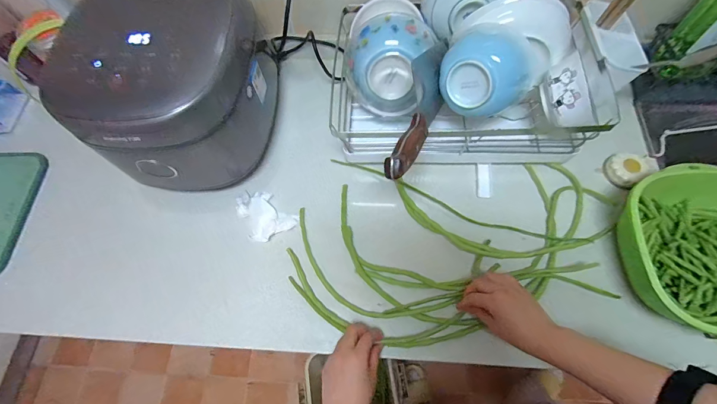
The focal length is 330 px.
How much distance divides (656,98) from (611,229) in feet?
0.951

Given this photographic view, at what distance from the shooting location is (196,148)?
1.633 feet

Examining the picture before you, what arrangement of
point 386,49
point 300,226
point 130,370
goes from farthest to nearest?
point 130,370 → point 300,226 → point 386,49

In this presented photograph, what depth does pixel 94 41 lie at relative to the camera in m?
0.441

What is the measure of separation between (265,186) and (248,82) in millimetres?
183

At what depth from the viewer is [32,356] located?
1238 mm

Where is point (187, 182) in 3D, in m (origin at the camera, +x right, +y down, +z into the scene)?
(-0.273, -0.032, 0.533)

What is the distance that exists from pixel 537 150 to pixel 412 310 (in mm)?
334

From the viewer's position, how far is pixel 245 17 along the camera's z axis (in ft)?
1.728

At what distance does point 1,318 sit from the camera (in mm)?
580

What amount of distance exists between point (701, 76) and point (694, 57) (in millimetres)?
199

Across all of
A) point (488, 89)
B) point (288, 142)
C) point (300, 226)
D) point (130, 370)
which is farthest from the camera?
point (130, 370)

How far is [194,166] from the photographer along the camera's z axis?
1.694ft

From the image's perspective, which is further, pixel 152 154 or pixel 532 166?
pixel 532 166

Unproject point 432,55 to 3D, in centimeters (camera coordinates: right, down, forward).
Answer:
(11.5, -22.8, 52.1)

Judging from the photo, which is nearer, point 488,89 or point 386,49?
point 488,89

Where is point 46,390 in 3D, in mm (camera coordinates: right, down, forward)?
(-1152, 694, 1235)

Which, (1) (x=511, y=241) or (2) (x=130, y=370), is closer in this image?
(1) (x=511, y=241)

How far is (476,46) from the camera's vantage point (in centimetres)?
47.8

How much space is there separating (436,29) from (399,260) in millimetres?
399

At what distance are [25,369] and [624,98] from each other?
1960 millimetres

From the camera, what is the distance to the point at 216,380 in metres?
1.236

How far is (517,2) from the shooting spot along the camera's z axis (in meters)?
0.503
